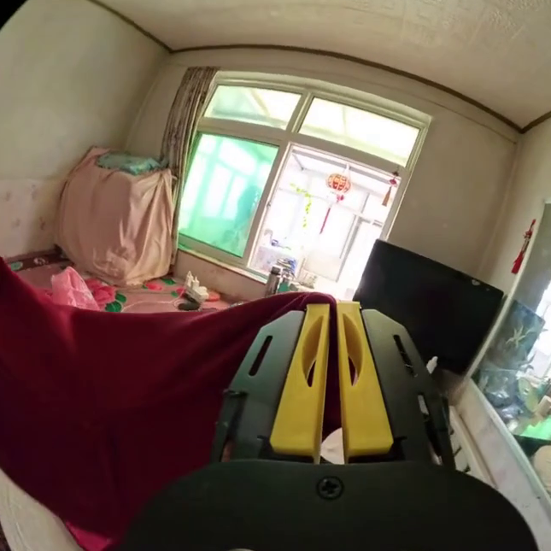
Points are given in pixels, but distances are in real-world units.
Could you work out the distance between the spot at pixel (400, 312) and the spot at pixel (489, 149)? About 1.49 metres
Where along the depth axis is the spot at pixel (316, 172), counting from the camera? About 1.81 metres
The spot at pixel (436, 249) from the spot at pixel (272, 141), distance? About 1.50 metres
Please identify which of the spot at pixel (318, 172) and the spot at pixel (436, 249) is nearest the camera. The spot at pixel (436, 249)
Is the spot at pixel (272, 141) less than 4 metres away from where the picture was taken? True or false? True
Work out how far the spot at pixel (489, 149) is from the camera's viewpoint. About 1.21 metres
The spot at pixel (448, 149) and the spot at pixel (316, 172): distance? About 1.04 metres
